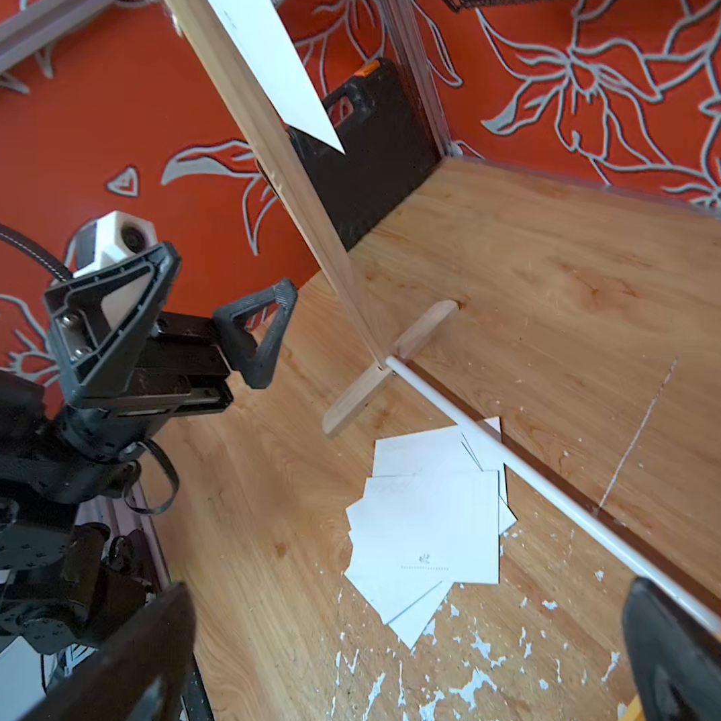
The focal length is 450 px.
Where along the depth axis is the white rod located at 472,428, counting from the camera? 18.2 inches, roughly.
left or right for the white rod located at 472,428 Right, I think.
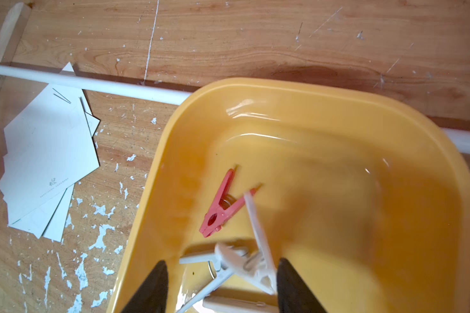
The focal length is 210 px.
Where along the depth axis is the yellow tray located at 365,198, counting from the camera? 6.1 inches, roughly.
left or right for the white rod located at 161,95 Left, I think.
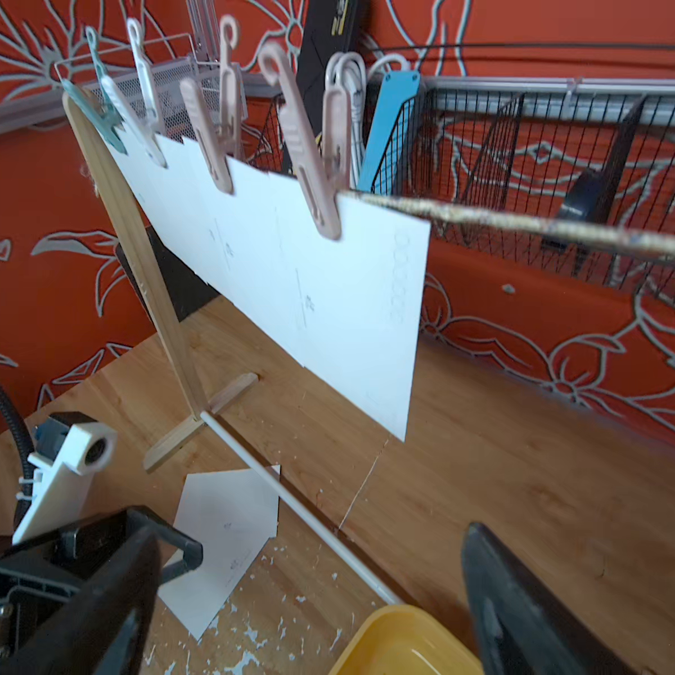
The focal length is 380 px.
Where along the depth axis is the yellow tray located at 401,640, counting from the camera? 15.3 inches, roughly.
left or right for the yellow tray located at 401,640 Right, I think.
